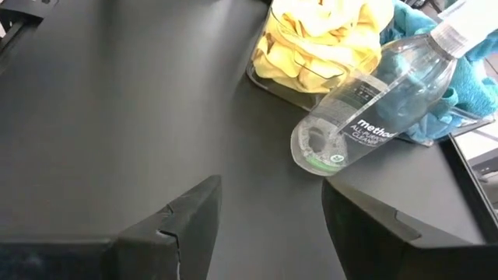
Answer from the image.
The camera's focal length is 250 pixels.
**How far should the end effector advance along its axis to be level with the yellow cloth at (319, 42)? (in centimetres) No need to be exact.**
28 cm

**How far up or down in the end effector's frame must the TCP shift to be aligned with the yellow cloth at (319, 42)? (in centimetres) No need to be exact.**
Up 6 cm

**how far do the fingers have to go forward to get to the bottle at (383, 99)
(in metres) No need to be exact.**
0.14 m

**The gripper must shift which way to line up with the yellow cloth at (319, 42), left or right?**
Right

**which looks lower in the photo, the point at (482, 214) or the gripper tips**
The point at (482, 214)

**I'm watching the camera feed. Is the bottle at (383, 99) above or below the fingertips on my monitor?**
Above

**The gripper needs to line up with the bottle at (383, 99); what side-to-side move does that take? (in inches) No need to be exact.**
Right 5 in

